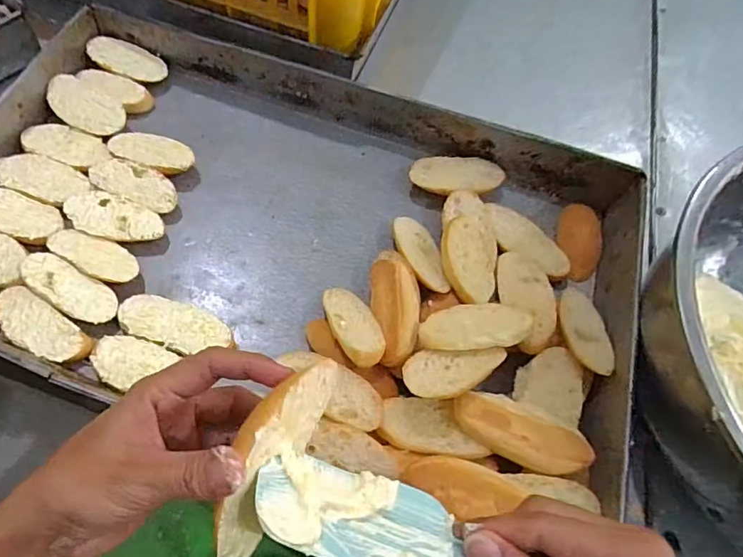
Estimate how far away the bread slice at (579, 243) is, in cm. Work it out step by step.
Endpoints: (579, 203), (579, 282)
True span ~ 7.8 cm
Span in the image = 282 - 203 = 79 px
Focal length ~ 490 px
Depth = focal length * true span / span in the image = 490 * 7.8 / 79 = 48.4 cm
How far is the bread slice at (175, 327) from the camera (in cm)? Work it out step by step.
Endpoints: (121, 302), (233, 345)
True span ~ 10.4 cm
Span in the image = sqrt((233 - 121)**2 + (345 - 302)**2) = 120 px
Depth = focal length * true span / span in the image = 490 * 10.4 / 120 = 42.5 cm
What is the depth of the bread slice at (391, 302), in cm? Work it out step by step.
Endpoints: (393, 250), (396, 367)
True span ~ 10.0 cm
Span in the image = sqrt((396 - 393)**2 + (367 - 250)**2) = 117 px
Depth = focal length * true span / span in the image = 490 * 10.0 / 117 = 41.9 cm
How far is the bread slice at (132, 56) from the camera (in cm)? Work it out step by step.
Endpoints: (85, 45), (168, 74)
True span ~ 9.9 cm
Span in the image = sqrt((168 - 85)**2 + (74 - 45)**2) = 88 px
Depth = focal length * true span / span in the image = 490 * 9.9 / 88 = 55.1 cm
